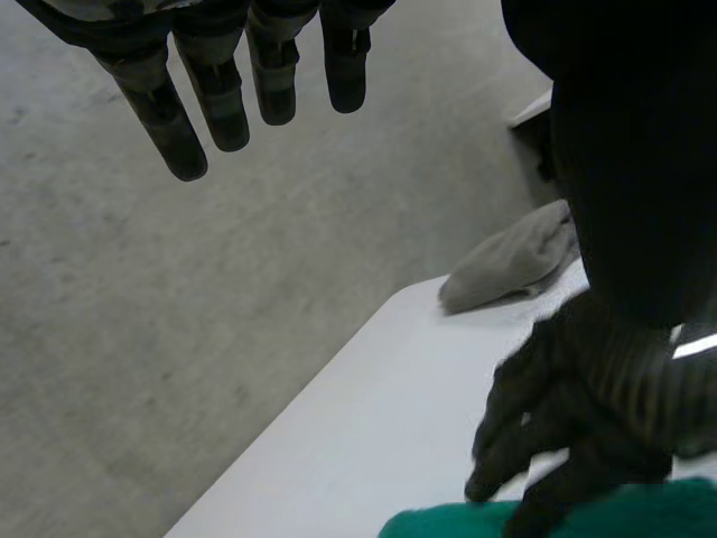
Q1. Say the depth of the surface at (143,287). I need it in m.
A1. 0.637 m

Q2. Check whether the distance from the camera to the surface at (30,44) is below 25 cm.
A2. No

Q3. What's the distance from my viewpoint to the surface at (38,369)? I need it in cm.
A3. 53.4 cm

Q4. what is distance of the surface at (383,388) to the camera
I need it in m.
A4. 0.605 m

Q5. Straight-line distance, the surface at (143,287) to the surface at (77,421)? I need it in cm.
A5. 19.3 cm

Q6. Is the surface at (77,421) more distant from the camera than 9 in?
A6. Yes

